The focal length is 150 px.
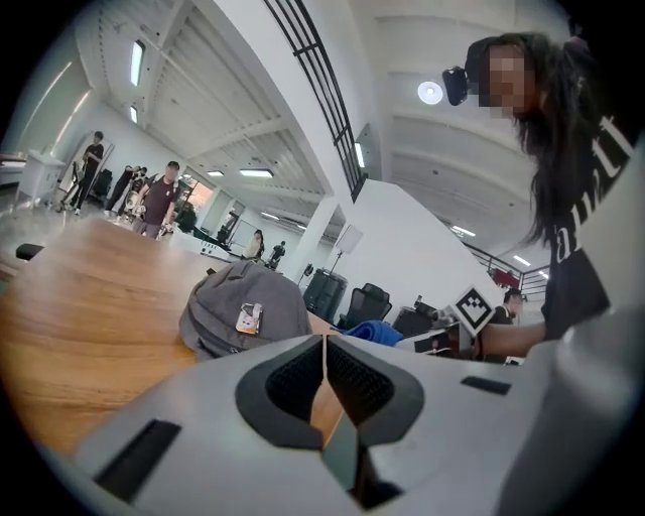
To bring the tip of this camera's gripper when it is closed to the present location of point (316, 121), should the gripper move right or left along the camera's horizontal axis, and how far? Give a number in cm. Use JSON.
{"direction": "left", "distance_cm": 12.1}

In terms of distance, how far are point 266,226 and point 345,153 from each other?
355.4cm

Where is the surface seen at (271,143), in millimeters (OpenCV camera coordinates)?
(-928, -2014, 2171)

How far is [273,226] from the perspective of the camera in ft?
16.618

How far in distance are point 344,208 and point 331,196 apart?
1.818ft

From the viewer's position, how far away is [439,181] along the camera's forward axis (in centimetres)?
447.1

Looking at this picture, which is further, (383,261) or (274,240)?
(274,240)

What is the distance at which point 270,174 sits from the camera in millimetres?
2757

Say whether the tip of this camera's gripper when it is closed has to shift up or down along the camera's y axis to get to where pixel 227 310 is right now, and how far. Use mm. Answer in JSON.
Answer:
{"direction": "down", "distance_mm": 43}

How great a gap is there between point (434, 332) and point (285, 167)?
11.263 feet

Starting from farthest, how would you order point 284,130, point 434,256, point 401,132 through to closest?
point 401,132 > point 434,256 > point 284,130

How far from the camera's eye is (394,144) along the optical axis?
4060mm

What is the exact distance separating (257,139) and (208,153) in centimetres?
224.9

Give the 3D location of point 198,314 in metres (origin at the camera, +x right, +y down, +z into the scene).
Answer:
(-0.213, 0.093, 0.203)

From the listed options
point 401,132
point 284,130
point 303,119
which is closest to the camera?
point 303,119

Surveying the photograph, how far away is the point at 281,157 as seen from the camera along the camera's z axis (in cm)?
250.1

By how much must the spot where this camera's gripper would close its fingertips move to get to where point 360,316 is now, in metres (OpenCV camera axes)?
(0.487, 0.757, 1.935)

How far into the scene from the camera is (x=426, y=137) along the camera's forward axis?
3.247 metres

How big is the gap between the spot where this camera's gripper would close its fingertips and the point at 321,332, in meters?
0.555

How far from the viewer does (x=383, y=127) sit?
3230mm

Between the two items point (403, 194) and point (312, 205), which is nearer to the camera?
point (403, 194)

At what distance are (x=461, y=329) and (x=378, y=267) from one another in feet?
9.780

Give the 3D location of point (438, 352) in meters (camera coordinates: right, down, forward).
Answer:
(0.178, 0.146, 0.184)

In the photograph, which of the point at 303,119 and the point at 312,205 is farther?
the point at 312,205

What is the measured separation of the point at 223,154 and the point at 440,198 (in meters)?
7.539

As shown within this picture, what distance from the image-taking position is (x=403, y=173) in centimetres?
505.8

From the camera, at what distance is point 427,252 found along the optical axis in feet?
9.194
